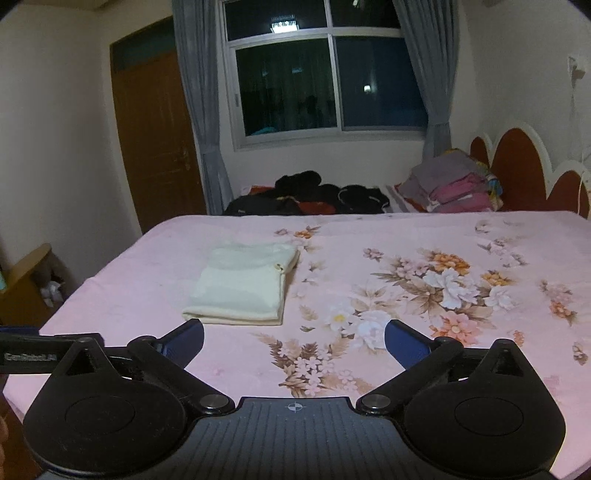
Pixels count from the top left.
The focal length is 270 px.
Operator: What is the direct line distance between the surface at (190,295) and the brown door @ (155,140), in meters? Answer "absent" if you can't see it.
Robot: 2.24
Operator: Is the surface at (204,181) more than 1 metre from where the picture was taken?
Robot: yes
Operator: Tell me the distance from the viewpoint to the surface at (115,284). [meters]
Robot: 0.57
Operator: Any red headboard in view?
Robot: yes
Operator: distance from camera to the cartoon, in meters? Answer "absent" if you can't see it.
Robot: absent
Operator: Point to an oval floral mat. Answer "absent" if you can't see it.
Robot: absent
